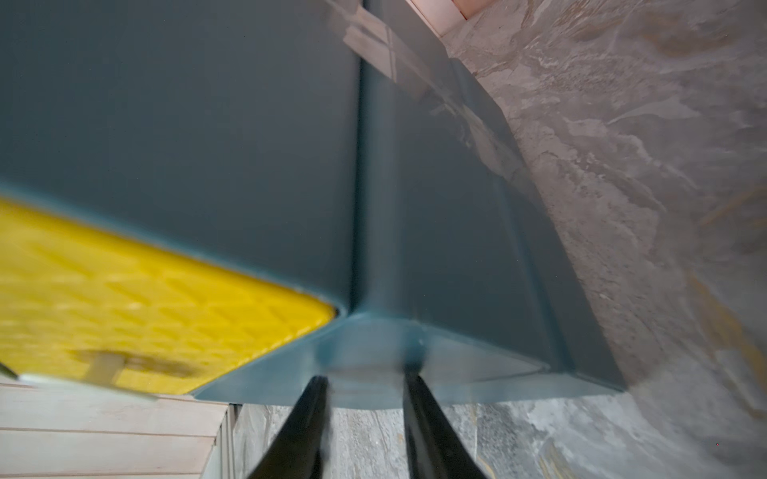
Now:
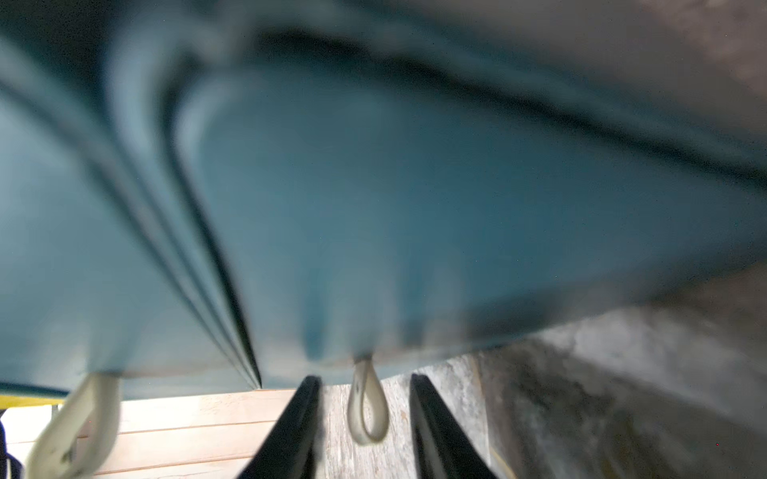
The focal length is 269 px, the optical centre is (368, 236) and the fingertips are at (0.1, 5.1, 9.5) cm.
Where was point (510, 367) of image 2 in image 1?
[497, 413]
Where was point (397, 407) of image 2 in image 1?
[393, 431]
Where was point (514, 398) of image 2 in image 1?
[497, 429]
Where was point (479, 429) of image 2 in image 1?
[471, 445]
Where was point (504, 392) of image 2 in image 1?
[491, 425]
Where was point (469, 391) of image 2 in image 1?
[466, 423]
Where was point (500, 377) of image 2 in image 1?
[490, 417]
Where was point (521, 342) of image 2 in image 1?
[504, 401]
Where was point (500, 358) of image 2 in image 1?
[491, 407]
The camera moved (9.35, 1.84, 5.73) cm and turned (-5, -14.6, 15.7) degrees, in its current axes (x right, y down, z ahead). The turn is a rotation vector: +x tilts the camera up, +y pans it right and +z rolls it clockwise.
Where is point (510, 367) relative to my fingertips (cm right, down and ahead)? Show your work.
Match in image 1: (497, 413)
Lens distortion: small
Without the rotation = (497, 413) rotated by (5, 14.6, -15.7) degrees = (635, 356)
Parallax in x = 635 − 510 = 125 px
Pixels from centre = 635 − 368 = 267 px
Depth = (focal length × move right − pixels from centre × move ahead) ÷ parallax = (269 × 9.35 − 267 × 5.73) ÷ 125 = (2515.15 − 1529.91) ÷ 125 = 985.24 ÷ 125 = 7.9 cm
Right of the camera ≈ 4.2 cm
Down from the camera ≈ 3.6 cm
From the fingertips = (right, down, depth) − fingertips = (4.2, 3.6, 7.9) − (0.1, 5.1, 9.5) = (4.1, -1.5, -1.6) cm
Between the fingers? no
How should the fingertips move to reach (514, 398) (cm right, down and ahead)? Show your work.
Match in image 1: (497, 429)
Lens distortion: small
Without the rotation = (497, 429) rotated by (5, 14.6, -15.7) degrees = (639, 373)
Parallax in x = 639 − 514 = 125 px
Pixels from centre = 639 − 368 = 271 px
Depth = (focal length × move right − pixels from centre × move ahead) ÷ parallax = (269 × 9.35 − 271 × 5.73) ÷ 125 = (2515.15 − 1552.83) ÷ 125 = 962.32 ÷ 125 = 7.7 cm
Right of the camera ≈ 4.3 cm
Down from the camera ≈ 4.4 cm
From the fingertips = (right, down, depth) − fingertips = (4.3, 4.4, 7.7) − (0.1, 5.1, 9.5) = (4.2, -0.7, -1.8) cm
Between the fingers? maybe
